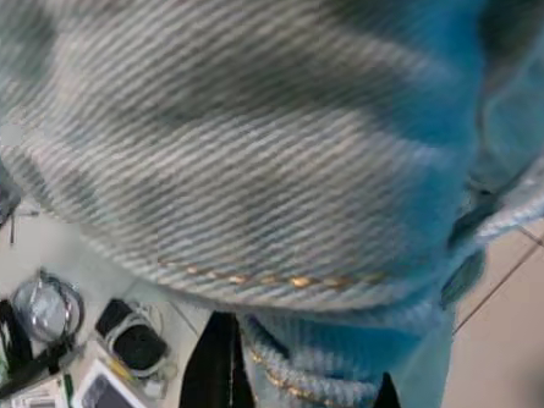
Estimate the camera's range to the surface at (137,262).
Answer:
I'd say 0.060 metres.
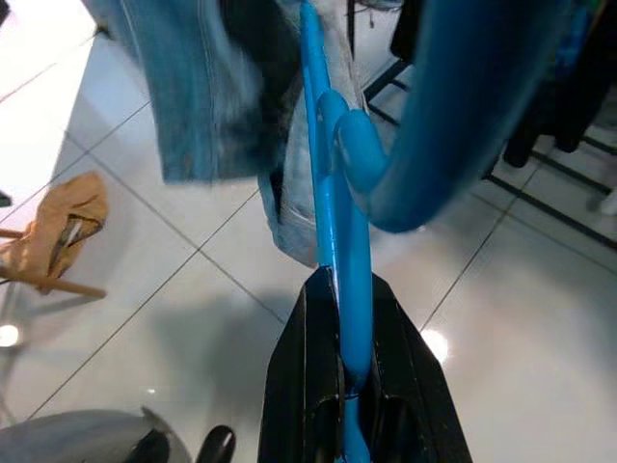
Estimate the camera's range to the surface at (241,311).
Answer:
I'd say 0.914 metres.
